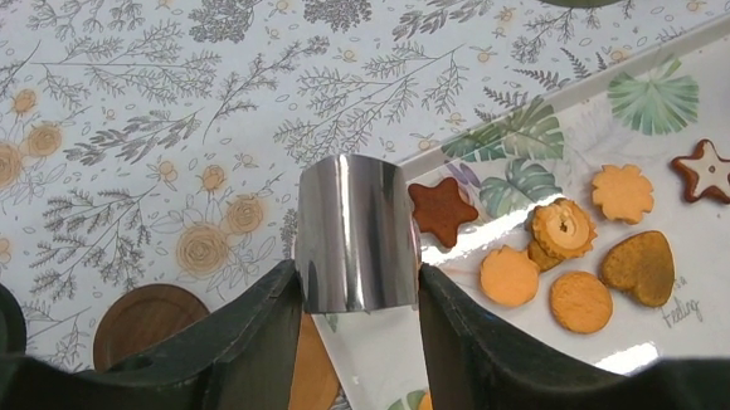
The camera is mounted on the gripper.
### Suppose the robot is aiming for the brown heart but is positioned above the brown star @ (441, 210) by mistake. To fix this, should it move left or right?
Right

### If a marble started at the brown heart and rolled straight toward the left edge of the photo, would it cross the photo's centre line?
Yes

